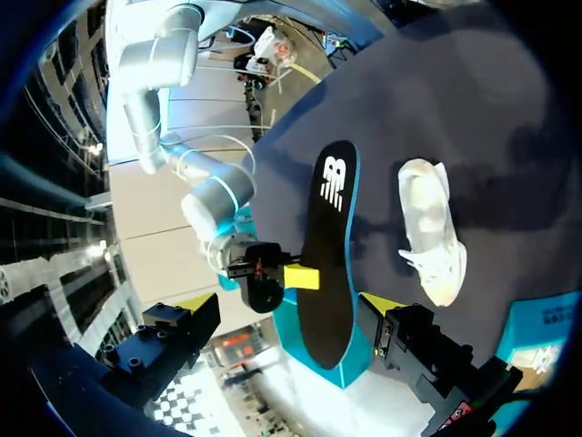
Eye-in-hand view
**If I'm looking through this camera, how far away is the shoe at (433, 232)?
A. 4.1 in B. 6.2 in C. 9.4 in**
C. 9.4 in

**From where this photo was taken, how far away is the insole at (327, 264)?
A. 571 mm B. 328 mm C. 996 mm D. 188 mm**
D. 188 mm

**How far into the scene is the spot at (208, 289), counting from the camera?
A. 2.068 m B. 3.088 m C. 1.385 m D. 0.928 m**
A. 2.068 m

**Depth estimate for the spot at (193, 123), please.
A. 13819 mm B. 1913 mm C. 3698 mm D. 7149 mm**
B. 1913 mm

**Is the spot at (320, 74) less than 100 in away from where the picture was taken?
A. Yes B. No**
A. Yes

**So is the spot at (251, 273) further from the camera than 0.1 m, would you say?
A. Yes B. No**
A. Yes

